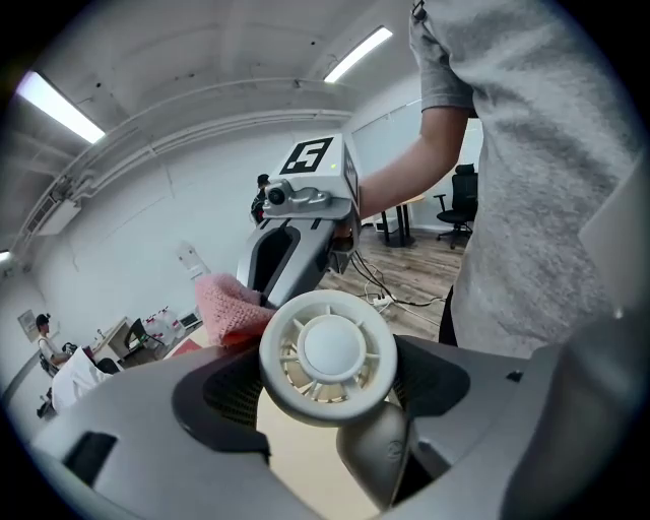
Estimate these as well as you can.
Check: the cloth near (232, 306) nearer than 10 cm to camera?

Yep.

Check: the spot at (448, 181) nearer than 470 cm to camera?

Yep.

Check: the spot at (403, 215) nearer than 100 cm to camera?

Nope.

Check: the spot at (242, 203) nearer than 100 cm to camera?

Nope.

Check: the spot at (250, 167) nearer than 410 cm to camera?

Yep.

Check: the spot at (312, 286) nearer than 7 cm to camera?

Nope.

